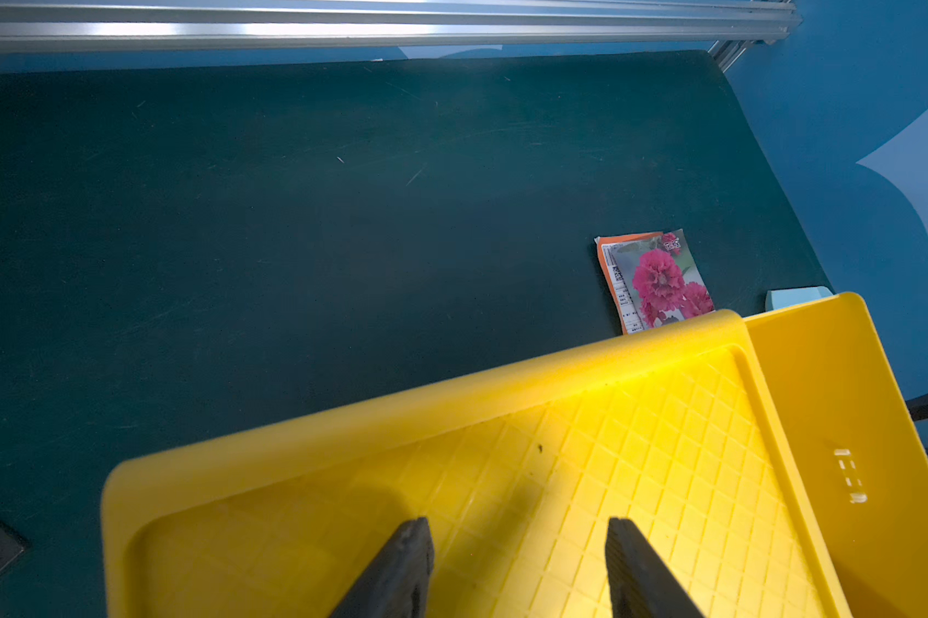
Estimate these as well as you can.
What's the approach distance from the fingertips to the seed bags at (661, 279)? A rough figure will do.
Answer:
13 in
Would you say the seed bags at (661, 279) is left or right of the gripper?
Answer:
Right
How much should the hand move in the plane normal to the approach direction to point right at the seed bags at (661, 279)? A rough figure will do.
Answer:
Right 6 in, down 3 in
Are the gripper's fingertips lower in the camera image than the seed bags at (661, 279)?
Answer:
Yes
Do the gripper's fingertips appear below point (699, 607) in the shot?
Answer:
No
